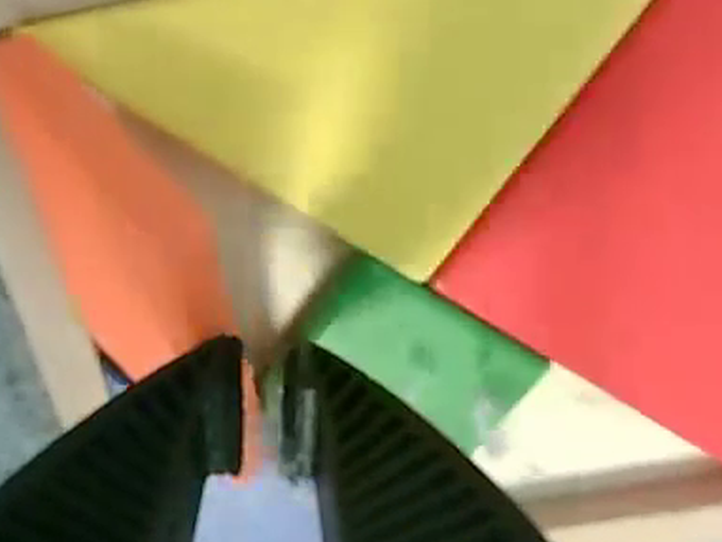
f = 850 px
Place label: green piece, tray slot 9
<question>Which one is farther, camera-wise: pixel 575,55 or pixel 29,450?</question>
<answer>pixel 29,450</answer>
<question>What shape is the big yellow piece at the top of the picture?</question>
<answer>A triangle</answer>
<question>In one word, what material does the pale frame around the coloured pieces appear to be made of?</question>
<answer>Wood</answer>
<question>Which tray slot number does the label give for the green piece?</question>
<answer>The label gives tray slot 9 for the green piece.</answer>
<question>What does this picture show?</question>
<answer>A close-up of a black two-fingered gripper over flat, brightly coloured puzzle pieces in yellow, red, orange, green and blue, in what looks like a wooden tray.</answer>
